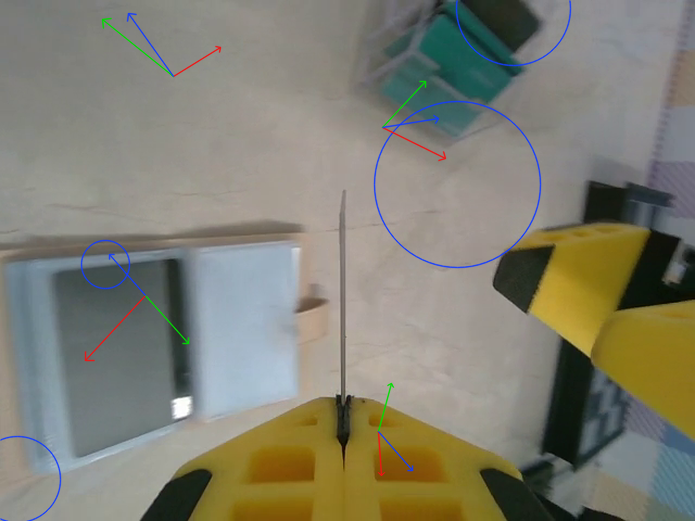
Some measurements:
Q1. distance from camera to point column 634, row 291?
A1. 0.172 m

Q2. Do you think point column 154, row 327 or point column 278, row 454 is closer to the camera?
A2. point column 278, row 454

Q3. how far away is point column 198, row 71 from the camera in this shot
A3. 0.207 m

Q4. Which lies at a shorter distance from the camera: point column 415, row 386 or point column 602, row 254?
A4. point column 602, row 254

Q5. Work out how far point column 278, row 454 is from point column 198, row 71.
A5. 0.195 m

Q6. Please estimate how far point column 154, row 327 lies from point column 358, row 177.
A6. 0.154 m

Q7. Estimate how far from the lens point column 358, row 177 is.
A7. 0.282 m

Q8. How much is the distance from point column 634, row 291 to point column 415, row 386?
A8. 0.218 m

